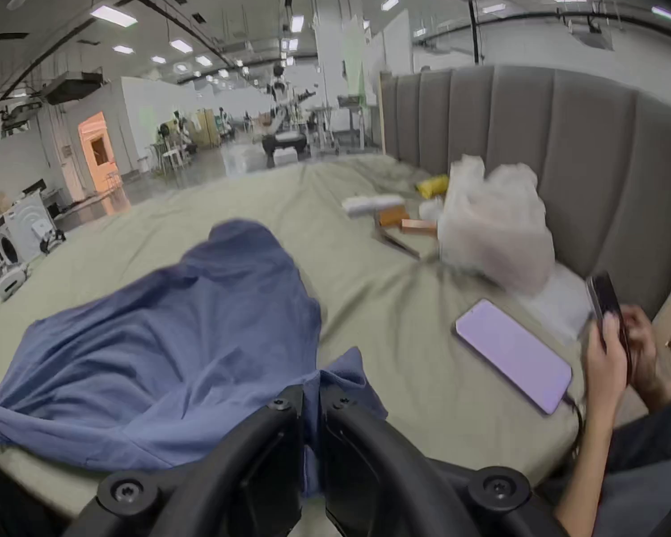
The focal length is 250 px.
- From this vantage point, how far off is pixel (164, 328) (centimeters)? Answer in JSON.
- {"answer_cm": 27.0}
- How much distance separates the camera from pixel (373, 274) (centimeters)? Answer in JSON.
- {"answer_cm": 37.9}
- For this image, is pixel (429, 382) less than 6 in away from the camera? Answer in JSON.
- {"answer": false}
